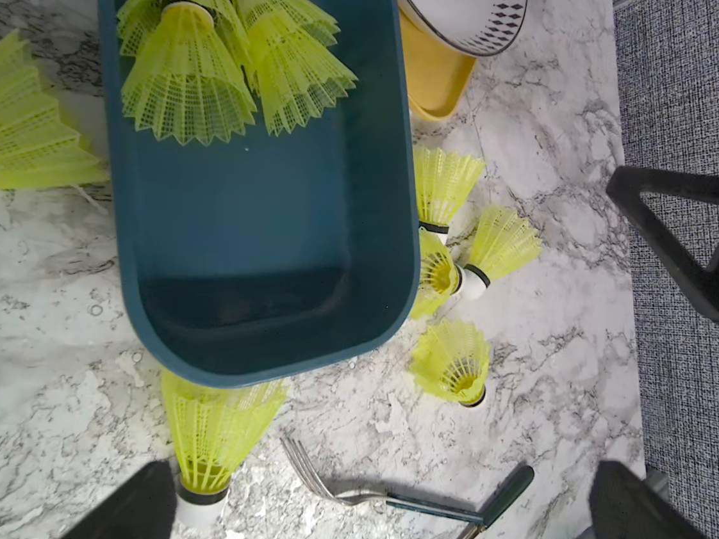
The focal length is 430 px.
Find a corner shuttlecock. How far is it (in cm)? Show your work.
Location: (505, 250)
Opposite edges: (471, 248), (522, 266)
Apparent size = √((522 - 471)² + (266 - 248)²) = 54 px
True size ≈ 4.9 cm
Distance = focal length · true size / apparent size = 430 · 4.9 / 54 = 39.0 cm
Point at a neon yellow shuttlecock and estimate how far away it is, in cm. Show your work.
Location: (449, 365)
Opposite edges: (412, 355), (488, 368)
Apparent size = √((488 - 412)² + (368 - 355)²) = 77 px
True size ≈ 6.0 cm
Distance = focal length · true size / apparent size = 430 · 6.0 / 77 = 33.5 cm
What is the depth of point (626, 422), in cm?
58.5
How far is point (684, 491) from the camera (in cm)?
63.6
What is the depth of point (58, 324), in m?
0.207
